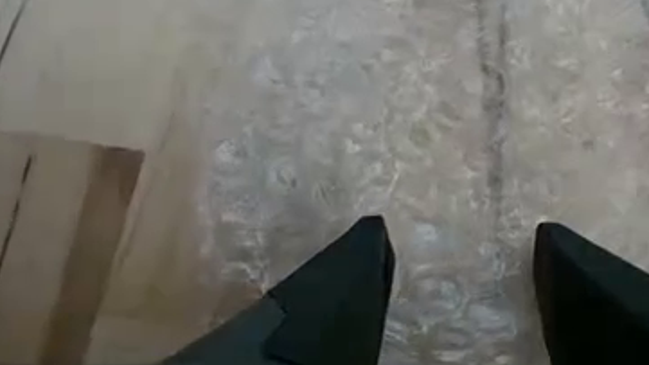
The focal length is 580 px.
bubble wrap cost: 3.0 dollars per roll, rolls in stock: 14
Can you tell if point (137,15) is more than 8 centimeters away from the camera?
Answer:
Yep.
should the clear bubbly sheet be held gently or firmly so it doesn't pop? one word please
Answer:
gently
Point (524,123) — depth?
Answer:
Point (524,123) sits 12.4 centimeters from the camera.
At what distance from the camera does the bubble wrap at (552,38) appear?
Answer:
The bubble wrap at (552,38) appears at a camera distance of 12.9 centimeters.
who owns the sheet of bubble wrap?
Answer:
i can't tell who owns it from the photo.
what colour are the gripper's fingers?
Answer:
they're black.
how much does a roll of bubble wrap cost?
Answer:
3.0 dollars per roll
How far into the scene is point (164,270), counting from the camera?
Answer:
The camera is separated from point (164,270) by 12.2 centimeters.
